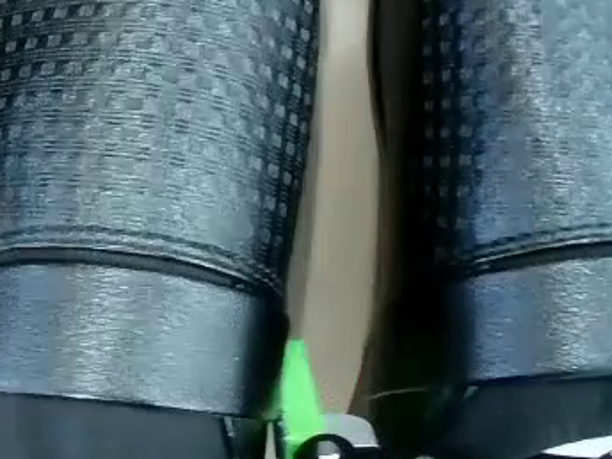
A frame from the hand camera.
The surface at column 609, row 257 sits 0.116m from the camera.
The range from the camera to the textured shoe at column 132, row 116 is 0.104m.
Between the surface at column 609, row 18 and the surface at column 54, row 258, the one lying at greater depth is the surface at column 609, row 18.
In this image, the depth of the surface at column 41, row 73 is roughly 0.102m.
